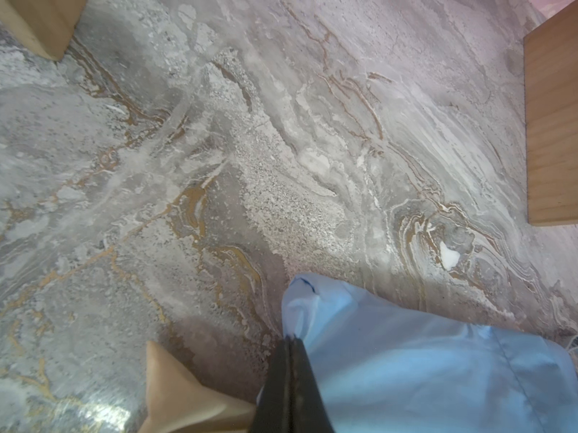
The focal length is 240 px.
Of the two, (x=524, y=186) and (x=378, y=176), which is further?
(x=524, y=186)

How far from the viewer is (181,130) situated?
0.149 meters

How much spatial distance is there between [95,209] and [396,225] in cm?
19.3

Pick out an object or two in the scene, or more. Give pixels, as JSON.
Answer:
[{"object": "sleeve", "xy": [415, 356]}]

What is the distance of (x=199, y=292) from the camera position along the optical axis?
0.140 m

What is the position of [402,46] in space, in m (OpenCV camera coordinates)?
(0.100, -0.140, 0.211)

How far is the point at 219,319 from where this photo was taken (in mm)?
141

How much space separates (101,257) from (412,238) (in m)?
0.202

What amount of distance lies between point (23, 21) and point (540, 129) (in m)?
0.383

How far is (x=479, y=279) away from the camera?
0.656 feet

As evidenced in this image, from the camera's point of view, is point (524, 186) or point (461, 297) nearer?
point (461, 297)

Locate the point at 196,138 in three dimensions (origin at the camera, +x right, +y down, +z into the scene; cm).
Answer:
(-5.7, -4.6, 15.1)

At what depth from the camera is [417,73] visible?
0.693 ft

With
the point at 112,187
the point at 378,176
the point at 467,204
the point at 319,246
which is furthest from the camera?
the point at 467,204

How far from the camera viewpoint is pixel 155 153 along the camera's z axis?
14.3cm

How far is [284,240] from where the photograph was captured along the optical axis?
158mm

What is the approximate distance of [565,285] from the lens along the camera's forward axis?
22.9 centimetres

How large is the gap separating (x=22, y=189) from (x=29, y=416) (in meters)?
0.100
